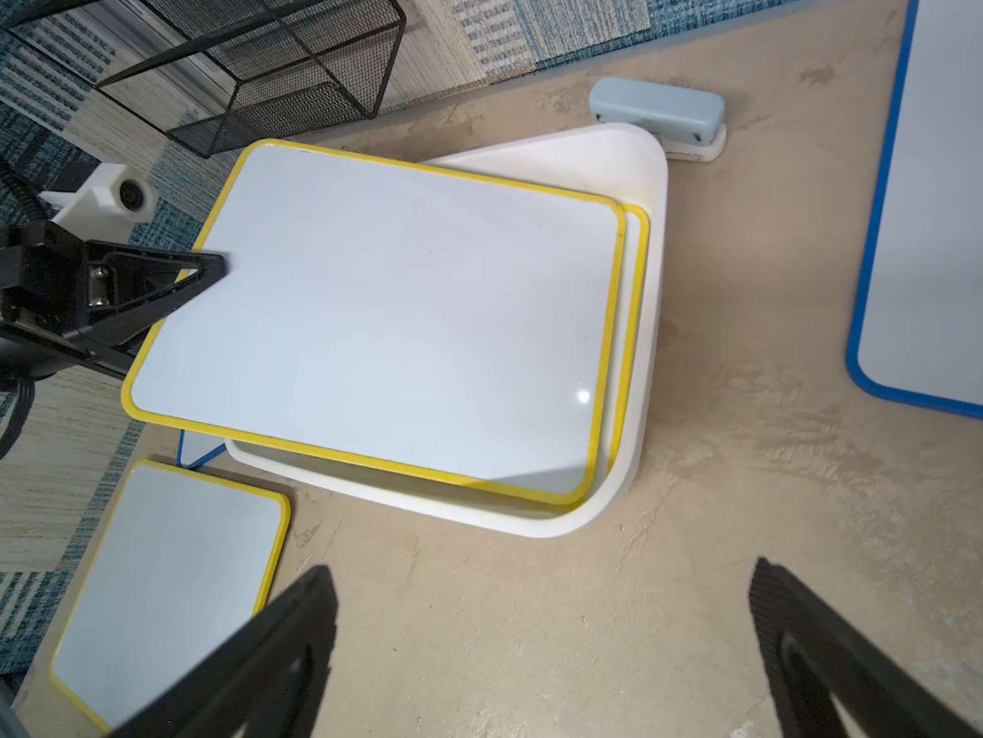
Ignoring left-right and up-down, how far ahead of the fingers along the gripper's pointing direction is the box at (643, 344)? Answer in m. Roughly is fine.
The box at (643, 344) lies ahead of the gripper tips, along the gripper axis, by 0.15 m.
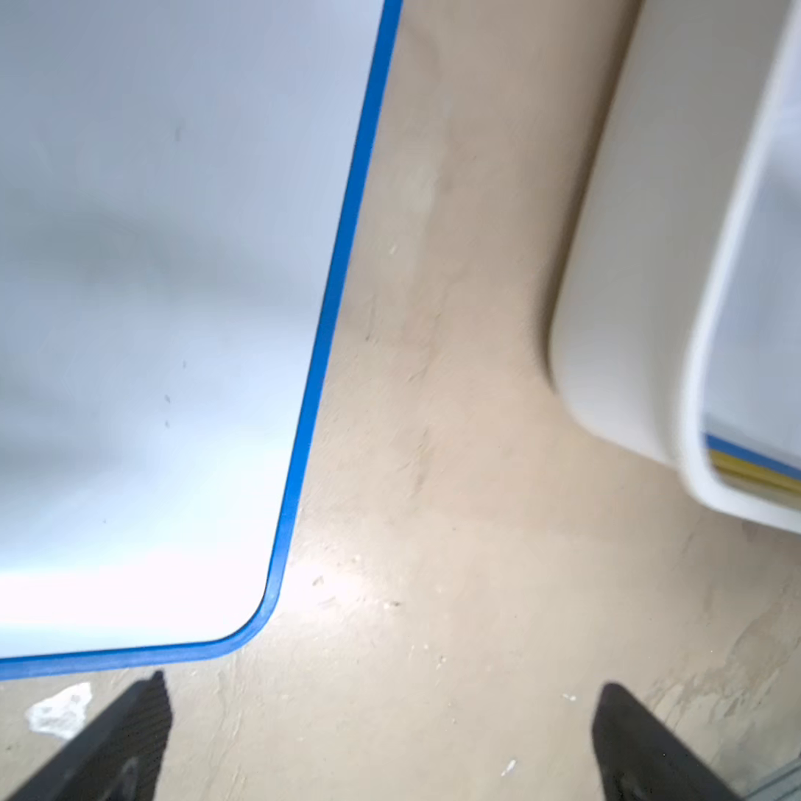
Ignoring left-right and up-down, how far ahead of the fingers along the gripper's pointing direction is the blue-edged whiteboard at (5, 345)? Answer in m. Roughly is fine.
The blue-edged whiteboard at (5, 345) lies ahead of the gripper tips, along the gripper axis, by 0.05 m.
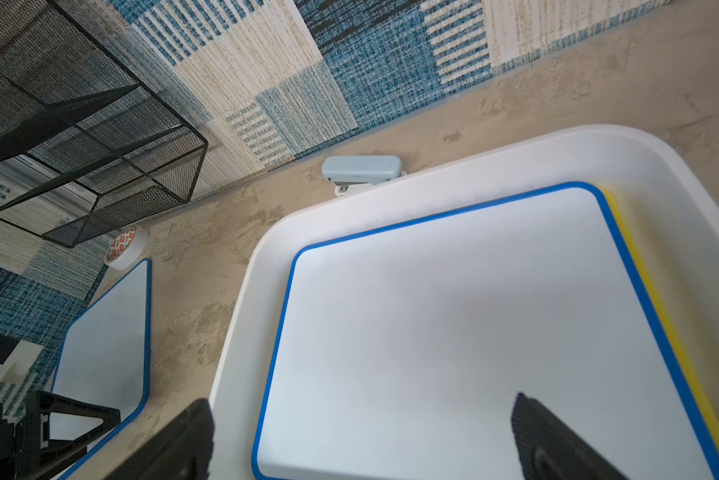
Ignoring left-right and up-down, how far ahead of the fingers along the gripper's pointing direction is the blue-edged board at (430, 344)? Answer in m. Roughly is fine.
The blue-edged board at (430, 344) lies ahead of the gripper tips, along the gripper axis, by 0.13 m.
